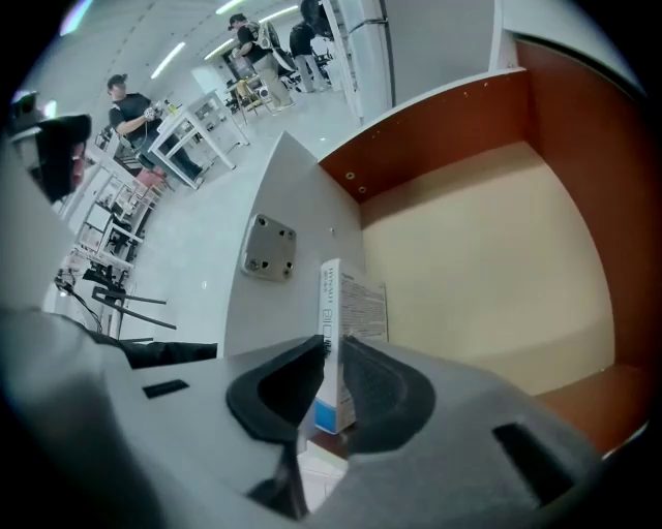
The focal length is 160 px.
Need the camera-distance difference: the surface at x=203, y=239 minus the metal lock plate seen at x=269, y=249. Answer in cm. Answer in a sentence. That's about 98.4 cm.
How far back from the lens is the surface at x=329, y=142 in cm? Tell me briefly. 106.6 cm, roughly.
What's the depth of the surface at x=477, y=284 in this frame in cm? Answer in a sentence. I'd say 12.3 cm.
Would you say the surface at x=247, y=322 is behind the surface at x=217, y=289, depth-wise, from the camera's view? no
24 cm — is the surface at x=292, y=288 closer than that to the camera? yes
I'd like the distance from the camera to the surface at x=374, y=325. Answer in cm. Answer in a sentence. I'd estimate 14.3 cm.
